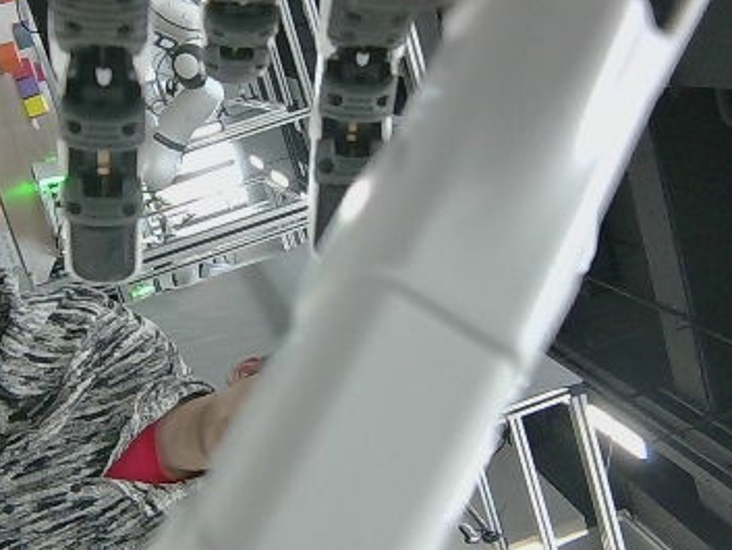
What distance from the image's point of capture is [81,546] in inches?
52.44

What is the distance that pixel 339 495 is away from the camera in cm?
6.7

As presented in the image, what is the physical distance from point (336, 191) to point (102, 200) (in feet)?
0.164

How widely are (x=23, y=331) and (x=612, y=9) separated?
4.418ft

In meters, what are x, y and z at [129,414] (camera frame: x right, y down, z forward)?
(-0.344, 0.203, 1.381)

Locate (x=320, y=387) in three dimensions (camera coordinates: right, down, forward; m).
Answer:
(-0.003, 0.008, 0.068)

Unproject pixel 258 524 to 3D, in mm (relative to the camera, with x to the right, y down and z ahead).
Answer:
(-7, 17, 66)

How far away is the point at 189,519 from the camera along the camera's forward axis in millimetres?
69

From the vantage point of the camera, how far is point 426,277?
0.070 m

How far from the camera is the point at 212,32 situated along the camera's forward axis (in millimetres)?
203

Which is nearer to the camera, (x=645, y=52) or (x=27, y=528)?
(x=645, y=52)

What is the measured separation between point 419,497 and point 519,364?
1.2 centimetres

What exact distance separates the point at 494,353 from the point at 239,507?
0.021m

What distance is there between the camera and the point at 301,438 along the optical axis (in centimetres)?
6.7

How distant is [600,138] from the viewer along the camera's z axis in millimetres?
73

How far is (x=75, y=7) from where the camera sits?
13.1 cm

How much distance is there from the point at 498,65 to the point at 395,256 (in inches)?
0.64

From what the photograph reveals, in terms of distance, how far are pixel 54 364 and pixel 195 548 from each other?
4.422 ft

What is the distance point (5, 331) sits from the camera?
1.305 metres

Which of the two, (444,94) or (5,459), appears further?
(5,459)
